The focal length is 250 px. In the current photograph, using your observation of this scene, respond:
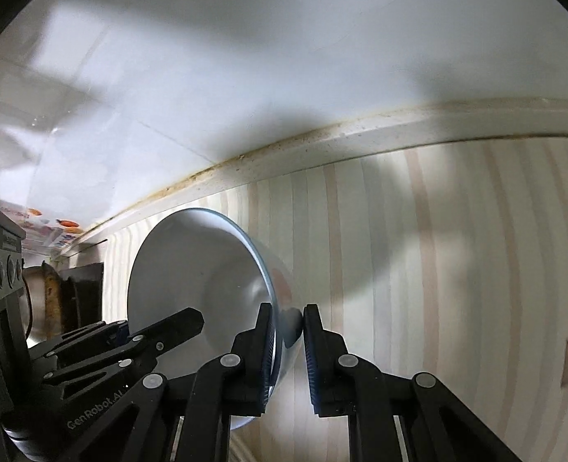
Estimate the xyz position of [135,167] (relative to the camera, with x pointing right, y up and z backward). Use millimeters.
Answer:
(-184, 82, -273)

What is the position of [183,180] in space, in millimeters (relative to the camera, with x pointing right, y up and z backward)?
(-132, 69, -315)

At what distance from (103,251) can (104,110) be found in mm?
476

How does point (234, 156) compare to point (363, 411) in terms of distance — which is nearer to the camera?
point (363, 411)

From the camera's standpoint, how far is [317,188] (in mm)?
257

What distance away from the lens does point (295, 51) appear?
0.467 ft

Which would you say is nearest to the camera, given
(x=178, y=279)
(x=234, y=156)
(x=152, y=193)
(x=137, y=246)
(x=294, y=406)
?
(x=178, y=279)

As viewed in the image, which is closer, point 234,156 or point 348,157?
point 348,157

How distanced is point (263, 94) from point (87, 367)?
222 mm

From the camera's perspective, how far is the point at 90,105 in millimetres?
155

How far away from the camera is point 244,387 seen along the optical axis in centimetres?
6.6

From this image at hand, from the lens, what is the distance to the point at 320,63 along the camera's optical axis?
0.502 feet

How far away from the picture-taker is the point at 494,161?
17.1 cm

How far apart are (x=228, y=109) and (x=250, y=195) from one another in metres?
0.118

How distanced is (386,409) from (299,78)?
0.200m

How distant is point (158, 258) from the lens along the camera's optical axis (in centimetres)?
15.3

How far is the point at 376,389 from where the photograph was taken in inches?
2.26

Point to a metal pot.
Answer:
(42, 296)
